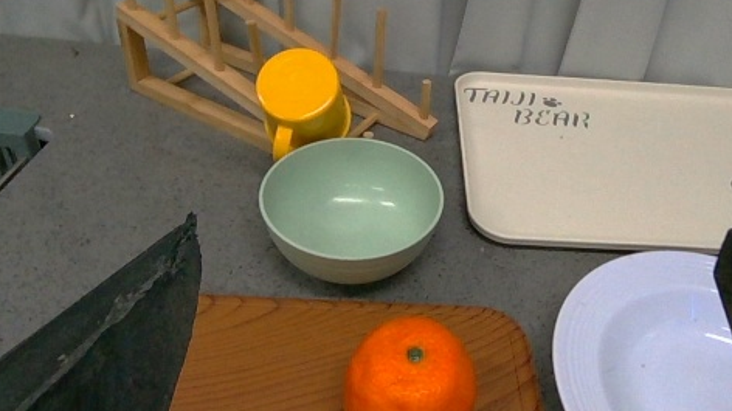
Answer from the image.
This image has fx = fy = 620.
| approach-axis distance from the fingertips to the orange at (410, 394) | 0.122m |
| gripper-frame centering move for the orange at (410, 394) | 0.004m to the left; 0.197m down |
